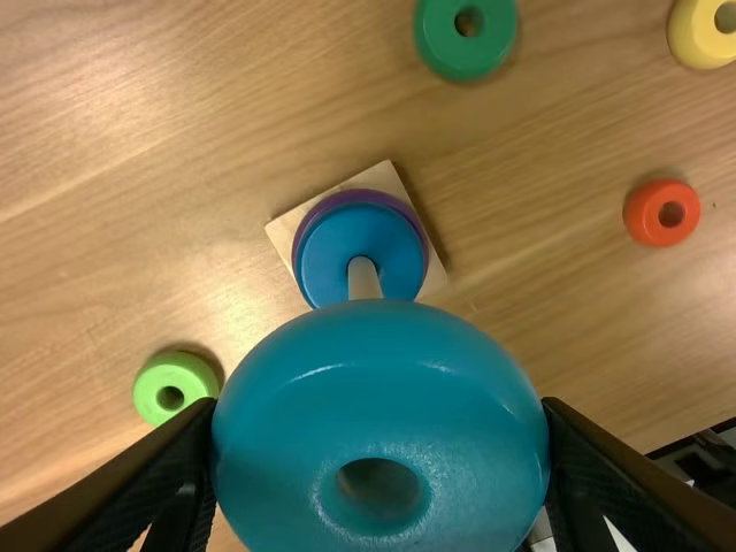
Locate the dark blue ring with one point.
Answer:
(327,243)

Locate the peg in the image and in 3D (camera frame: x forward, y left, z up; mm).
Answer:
[363, 276], at (195, 4, -1)

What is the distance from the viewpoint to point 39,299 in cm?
28.4

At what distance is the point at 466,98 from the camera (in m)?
0.271

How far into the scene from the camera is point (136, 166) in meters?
0.269

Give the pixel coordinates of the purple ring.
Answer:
[317, 209]

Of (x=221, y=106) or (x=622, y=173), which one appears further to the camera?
(x=622, y=173)

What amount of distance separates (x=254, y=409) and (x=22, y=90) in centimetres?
28.6

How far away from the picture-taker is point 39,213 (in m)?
0.272

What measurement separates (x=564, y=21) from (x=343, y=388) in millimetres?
281

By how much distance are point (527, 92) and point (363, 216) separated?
13.5 centimetres

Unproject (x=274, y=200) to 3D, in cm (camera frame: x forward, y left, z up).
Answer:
(27.9, 6.0, 4.5)

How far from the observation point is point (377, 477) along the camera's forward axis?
8.7 cm

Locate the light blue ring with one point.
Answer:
(381,345)

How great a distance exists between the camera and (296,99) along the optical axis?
265mm

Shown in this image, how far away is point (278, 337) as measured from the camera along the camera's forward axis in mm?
81

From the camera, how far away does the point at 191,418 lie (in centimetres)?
7.6

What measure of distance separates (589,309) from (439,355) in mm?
273

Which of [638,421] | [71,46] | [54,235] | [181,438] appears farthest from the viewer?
[638,421]

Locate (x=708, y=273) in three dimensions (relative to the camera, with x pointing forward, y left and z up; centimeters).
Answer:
(30.7, -23.2, 0.0)

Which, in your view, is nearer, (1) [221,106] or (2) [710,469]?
(1) [221,106]
